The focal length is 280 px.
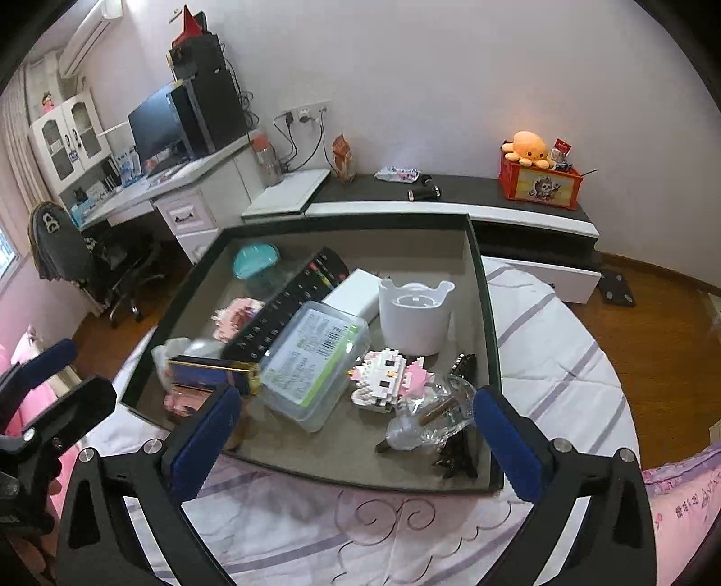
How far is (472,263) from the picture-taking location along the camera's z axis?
8.80 inches

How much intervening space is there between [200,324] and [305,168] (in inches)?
48.65

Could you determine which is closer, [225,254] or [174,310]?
[174,310]

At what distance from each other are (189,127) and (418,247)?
116.4 cm

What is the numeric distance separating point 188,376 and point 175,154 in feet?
5.38

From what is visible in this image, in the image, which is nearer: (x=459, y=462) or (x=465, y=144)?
(x=459, y=462)

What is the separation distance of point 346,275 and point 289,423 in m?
0.15

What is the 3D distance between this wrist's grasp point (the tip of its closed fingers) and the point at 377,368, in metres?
0.06

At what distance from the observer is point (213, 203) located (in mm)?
939

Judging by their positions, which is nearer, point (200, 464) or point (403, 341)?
point (200, 464)

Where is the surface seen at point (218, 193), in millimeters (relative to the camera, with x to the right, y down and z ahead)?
(-551, -464, 952)

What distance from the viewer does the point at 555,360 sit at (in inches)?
7.31

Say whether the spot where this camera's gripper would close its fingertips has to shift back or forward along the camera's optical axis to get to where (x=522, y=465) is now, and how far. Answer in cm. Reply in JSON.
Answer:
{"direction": "back", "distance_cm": 6.3}

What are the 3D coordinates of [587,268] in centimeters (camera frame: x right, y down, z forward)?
(92.5, -16.0, 81.3)

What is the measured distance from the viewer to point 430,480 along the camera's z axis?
0.498ft

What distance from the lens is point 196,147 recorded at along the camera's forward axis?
897mm

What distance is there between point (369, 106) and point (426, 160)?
356mm

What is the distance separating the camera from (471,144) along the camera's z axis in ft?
3.23

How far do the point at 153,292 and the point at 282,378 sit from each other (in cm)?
201.0

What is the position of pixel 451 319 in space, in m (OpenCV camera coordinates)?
(0.084, 0.009, 0.233)

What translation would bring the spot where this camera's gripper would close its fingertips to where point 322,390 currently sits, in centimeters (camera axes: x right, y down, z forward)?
(-2.3, 1.7, 4.9)

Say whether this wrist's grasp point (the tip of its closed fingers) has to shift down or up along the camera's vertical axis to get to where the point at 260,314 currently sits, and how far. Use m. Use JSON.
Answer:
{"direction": "up", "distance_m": 0.032}

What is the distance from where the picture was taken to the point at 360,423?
0.614 ft

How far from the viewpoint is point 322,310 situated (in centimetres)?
21.9

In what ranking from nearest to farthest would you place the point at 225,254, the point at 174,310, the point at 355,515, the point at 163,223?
the point at 355,515, the point at 174,310, the point at 225,254, the point at 163,223

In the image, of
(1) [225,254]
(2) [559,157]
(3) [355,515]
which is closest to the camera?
(3) [355,515]

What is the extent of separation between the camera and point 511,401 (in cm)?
17.5
